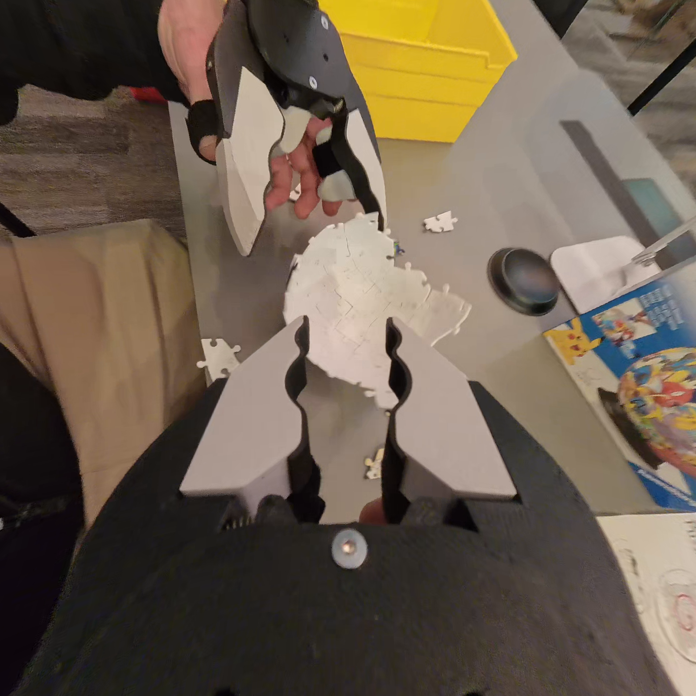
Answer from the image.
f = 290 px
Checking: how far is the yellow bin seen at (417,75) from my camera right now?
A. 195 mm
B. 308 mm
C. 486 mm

B. 308 mm

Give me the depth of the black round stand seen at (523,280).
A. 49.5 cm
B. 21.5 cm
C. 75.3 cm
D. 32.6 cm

D. 32.6 cm

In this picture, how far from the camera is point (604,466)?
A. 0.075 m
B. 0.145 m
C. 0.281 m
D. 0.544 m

C. 0.281 m

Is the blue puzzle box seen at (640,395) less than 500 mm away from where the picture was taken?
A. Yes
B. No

A. Yes

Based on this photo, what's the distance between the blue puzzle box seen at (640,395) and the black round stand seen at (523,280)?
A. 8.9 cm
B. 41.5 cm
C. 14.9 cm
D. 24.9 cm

C. 14.9 cm

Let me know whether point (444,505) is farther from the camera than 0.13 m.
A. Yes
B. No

B. No

